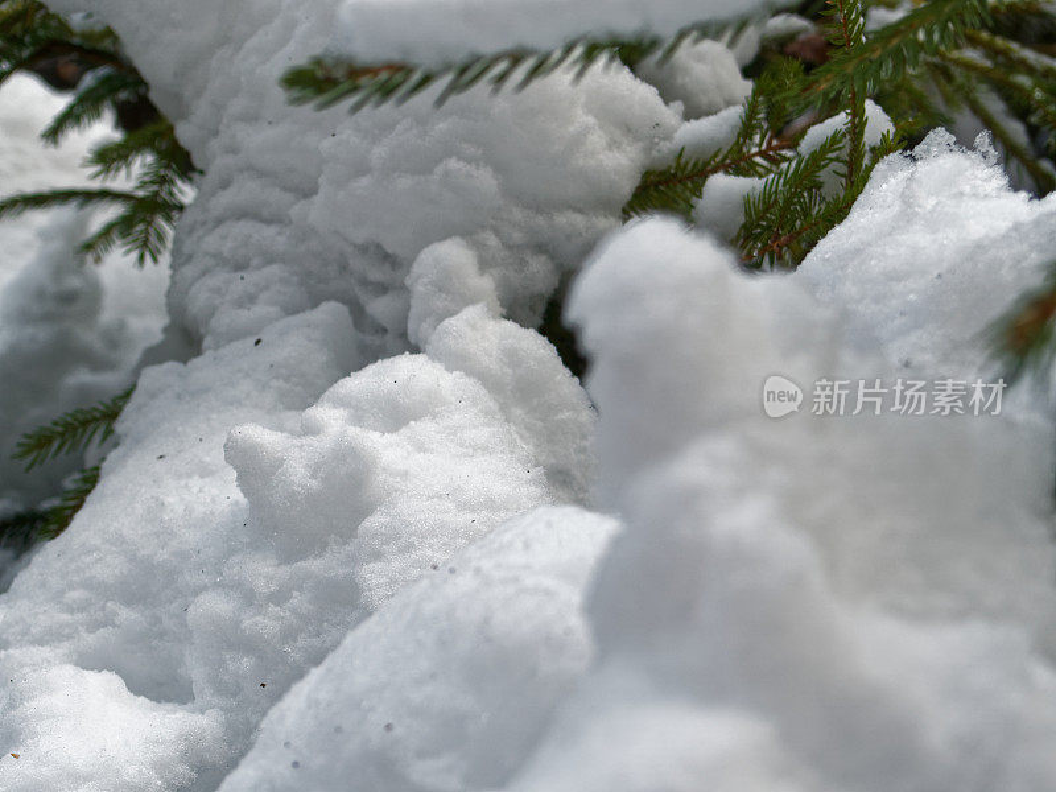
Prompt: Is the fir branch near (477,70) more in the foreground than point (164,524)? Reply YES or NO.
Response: YES

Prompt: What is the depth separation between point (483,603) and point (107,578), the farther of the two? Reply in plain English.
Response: Depth-wise, point (107,578) exceeds point (483,603) by 0.22 m.

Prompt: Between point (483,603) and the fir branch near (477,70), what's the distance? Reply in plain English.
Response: In the real scene, point (483,603) and the fir branch near (477,70) are separated by 0.21 m, point to point.

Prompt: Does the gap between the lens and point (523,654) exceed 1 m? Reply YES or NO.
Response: NO

